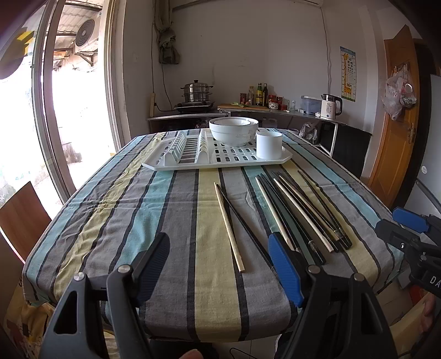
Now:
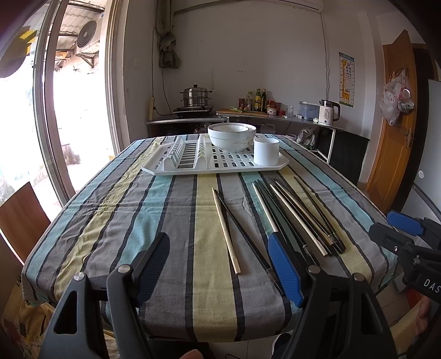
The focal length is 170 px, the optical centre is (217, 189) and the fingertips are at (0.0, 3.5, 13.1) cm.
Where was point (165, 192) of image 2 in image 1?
[166, 188]
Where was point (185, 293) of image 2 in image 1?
[187, 293]
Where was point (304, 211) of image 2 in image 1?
[309, 206]
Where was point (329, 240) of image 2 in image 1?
[335, 236]
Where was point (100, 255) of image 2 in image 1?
[99, 253]
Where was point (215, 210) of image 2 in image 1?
[218, 206]
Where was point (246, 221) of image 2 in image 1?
[250, 216]
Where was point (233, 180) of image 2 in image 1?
[236, 175]
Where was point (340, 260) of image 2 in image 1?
[347, 256]
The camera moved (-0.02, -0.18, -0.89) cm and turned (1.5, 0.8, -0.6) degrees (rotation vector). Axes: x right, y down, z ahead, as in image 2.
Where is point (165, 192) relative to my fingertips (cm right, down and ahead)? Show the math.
Same point in image 1: (166, 188)
Lens distortion: small
Without the rotation = (166, 188) rotated by (-1.5, -0.8, 0.6) degrees = (163, 192)
Shift in x = 163 - 165 = -2 px, too small to triangulate
Depth by eye ~ 33.5 cm
Right of the camera ~ -10.7 cm
Down from the camera ~ 0.6 cm
Offset = (right, down, depth) - fingertips = (-10.7, 0.6, 33.5) - (0.0, 3.5, 13.1) = (-10.7, -2.9, 20.4) cm
Would the fingertips close on that exact spot? no
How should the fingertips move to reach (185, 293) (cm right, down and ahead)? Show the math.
Same point in image 1: (187, 293)
Lens distortion: too large to triangulate
Depth by eye ~ 15.7 cm
Right of the camera ~ -3.5 cm
Down from the camera ~ 11.3 cm
Offset = (right, down, depth) - fingertips = (-3.5, 11.3, 15.7) - (0.0, 3.5, 13.1) = (-3.5, 7.8, 2.6) cm
Would the fingertips close on that exact spot? no
